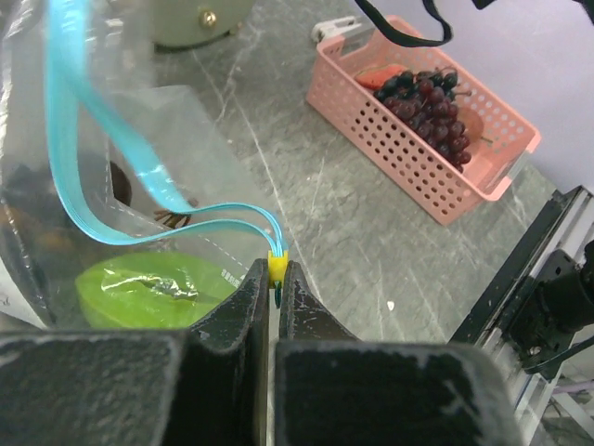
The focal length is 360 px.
distance from the surface at (427, 128) to the surface at (418, 218) is roughly 11.6 centimetres
In this image, the depth of the surface at (418, 218) is roughly 48.1 centimetres.
Relative to the camera, the surface at (535, 306) sits at a depth of 45.4 centimetres.
